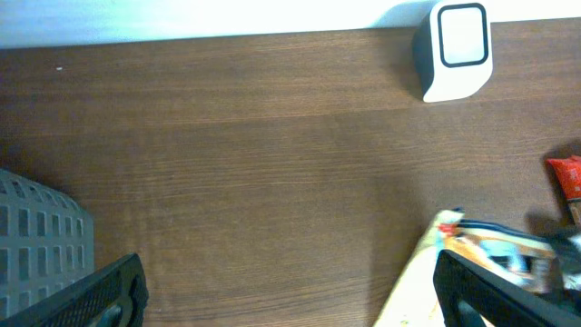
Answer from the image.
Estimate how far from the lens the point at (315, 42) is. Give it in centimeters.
The distance from the camera to the point at (315, 42) is 48.2 centimeters.
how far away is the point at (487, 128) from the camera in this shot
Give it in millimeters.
The distance between the lens and the point at (487, 128) is 459 millimeters.
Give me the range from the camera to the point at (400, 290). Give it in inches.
The depth of the point at (400, 290) is 15.6 inches.
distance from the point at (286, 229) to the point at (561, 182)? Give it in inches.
distance from the point at (286, 229) to the point at (561, 182) is roughly 16.6 inches
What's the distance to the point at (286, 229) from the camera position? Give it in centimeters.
From the viewpoint of this photo, the point at (286, 229) is 41.2 centimeters away.
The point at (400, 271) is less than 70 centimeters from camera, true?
Yep.
